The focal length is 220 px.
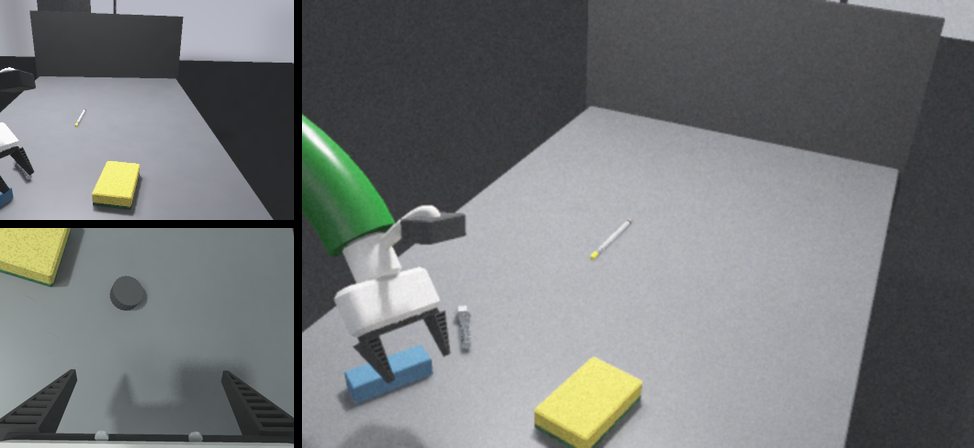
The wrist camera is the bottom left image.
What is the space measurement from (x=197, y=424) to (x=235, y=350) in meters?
0.108

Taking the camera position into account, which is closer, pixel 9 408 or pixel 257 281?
pixel 9 408

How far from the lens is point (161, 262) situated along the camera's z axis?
273mm

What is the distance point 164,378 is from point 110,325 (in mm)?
84

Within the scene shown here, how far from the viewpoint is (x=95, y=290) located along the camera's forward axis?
0.235 metres

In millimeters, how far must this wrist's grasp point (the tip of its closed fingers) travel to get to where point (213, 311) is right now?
189

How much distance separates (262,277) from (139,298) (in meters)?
0.218

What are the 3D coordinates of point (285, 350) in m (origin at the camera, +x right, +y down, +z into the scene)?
(0.203, 0.019, 0.318)

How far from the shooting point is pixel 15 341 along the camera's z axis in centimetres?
19.9

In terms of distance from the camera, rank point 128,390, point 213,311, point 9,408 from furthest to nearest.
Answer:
point 213,311 > point 128,390 > point 9,408

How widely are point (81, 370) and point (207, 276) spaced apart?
0.204m

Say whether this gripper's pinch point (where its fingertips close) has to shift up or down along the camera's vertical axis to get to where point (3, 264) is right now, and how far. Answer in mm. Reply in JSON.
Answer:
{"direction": "up", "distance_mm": 87}

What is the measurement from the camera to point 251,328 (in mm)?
304

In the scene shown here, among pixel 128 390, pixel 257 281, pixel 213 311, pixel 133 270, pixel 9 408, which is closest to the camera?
pixel 9 408

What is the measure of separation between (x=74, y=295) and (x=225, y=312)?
0.193 m

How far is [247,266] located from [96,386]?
0.912 ft

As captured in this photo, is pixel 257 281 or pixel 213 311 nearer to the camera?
pixel 213 311

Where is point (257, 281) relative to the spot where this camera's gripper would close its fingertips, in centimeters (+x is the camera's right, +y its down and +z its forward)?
(16.6, -10.7, 19.8)

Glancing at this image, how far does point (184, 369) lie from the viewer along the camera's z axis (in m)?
0.254

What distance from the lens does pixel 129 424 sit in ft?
0.722

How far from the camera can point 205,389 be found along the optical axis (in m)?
0.259

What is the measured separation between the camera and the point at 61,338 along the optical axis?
213 mm

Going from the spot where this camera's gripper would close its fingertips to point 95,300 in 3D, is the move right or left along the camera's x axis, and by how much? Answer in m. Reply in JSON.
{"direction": "left", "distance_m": 0.057}

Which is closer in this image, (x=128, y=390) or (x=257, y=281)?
(x=128, y=390)

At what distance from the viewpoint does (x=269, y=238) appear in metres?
0.357

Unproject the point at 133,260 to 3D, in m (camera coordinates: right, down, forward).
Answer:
(-0.016, -0.093, 0.259)

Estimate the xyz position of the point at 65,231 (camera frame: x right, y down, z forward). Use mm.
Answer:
(-78, -103, 209)
